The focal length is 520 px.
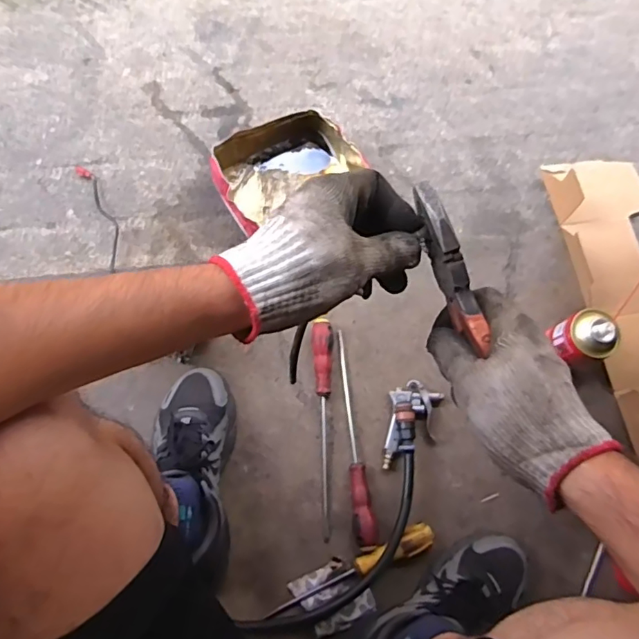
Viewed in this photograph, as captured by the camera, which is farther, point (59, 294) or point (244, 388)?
point (244, 388)

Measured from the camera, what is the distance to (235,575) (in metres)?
0.706

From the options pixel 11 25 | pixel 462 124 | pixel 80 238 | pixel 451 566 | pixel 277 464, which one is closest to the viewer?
pixel 451 566

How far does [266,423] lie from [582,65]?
3.198 feet

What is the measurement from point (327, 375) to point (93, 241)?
1.488ft

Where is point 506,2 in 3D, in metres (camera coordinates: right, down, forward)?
(0.432, -0.732, 1.189)

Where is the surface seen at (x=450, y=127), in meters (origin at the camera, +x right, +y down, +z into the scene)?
(0.251, -0.368, 0.987)

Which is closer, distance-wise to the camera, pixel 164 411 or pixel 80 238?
pixel 164 411

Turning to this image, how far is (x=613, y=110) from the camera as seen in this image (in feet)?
3.392

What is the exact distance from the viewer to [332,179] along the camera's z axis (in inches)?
12.31

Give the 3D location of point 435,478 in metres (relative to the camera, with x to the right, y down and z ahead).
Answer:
(0.169, 0.233, 0.754)

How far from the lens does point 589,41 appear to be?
112.4cm

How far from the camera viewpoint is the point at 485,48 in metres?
1.087

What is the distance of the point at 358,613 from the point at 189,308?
0.592 m

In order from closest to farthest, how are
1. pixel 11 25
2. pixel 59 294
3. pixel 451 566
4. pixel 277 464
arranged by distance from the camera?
pixel 59 294, pixel 451 566, pixel 277 464, pixel 11 25

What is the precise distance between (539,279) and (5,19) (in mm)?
1266

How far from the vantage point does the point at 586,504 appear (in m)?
0.272

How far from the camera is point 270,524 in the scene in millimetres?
730

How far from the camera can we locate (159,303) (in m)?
0.272

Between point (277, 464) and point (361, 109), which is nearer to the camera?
point (277, 464)

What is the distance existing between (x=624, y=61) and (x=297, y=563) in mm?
1177

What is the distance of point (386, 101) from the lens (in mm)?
1014

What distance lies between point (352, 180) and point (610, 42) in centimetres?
114.0
